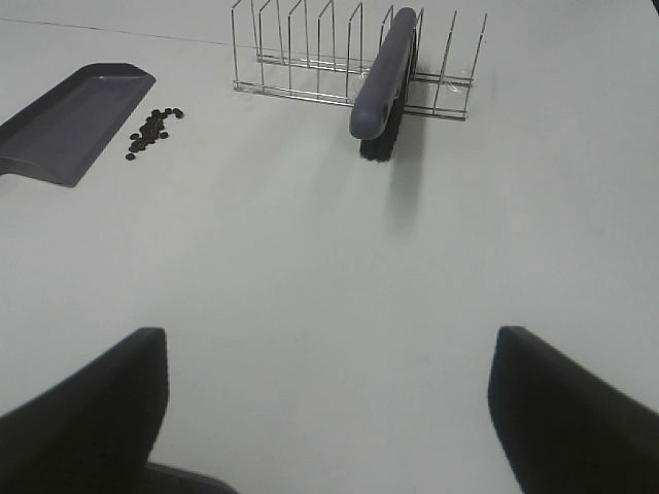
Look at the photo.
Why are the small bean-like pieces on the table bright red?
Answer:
They aren't bright red; the small pieces are black.
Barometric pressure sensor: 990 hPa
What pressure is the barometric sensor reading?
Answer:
The barometric sensor is reading 990 hPa.
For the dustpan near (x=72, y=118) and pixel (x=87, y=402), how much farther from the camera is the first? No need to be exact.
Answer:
53 centimetres.
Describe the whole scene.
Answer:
A white tabletop holds a wire rack with a dark brush leaning on it, and a dark dustpan lies off to the left with a small pile of black bean-like pieces beside it. Two dark, blurry gripper fingers reach in from the lower corners, and the middle of the table is empty.
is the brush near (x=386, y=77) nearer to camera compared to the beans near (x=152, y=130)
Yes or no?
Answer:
Yes.
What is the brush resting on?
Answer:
The brush is resting on the wire rack.
